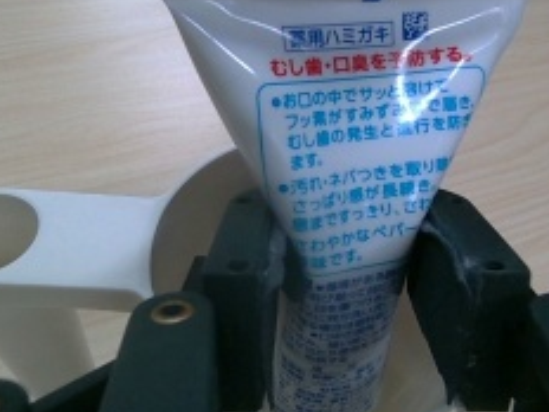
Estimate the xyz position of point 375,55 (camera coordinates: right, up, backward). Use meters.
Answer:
(0.015, 0.022, -0.074)

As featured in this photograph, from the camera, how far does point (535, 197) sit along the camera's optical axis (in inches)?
10.64

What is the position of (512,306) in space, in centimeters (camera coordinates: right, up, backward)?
(3.4, -1.5, -7.3)

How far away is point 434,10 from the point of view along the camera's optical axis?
73 mm

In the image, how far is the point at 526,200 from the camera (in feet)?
0.881

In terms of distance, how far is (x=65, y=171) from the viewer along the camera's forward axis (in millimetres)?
241

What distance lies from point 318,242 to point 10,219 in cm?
6.8

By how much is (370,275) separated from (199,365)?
35mm

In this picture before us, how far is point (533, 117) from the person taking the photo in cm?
31.7

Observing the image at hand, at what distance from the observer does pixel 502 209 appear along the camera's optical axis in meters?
0.262

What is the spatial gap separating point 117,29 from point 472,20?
286mm

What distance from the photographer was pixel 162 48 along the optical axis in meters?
0.311

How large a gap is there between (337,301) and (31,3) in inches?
12.64

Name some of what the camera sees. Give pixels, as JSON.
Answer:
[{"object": "white cup", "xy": [185, 214]}]

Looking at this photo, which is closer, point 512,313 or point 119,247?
point 512,313

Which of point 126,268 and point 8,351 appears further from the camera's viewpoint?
point 8,351

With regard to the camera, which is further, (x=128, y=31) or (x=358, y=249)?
(x=128, y=31)

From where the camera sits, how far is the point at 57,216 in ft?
0.346
